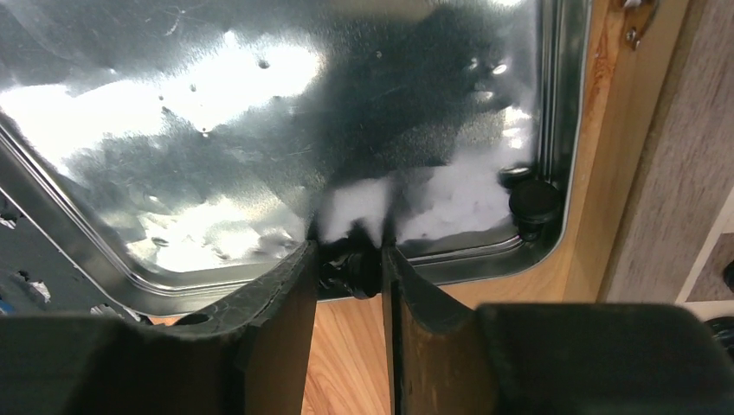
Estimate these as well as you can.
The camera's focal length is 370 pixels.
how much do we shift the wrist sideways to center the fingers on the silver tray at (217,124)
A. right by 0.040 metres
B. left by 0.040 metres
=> B
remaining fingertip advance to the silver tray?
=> 0.012 metres
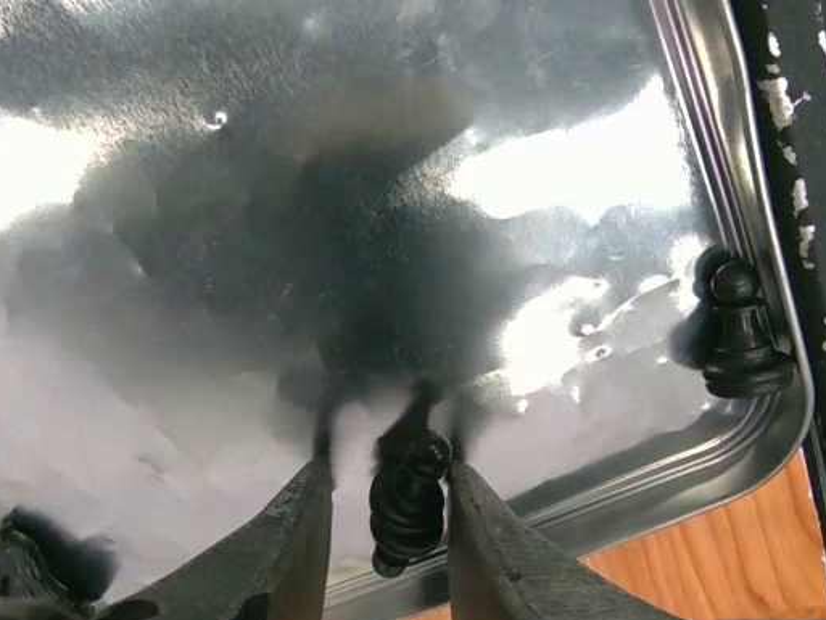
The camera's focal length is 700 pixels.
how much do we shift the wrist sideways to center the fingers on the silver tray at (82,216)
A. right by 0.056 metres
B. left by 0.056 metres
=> B
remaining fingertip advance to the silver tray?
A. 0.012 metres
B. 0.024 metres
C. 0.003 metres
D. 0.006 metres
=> B
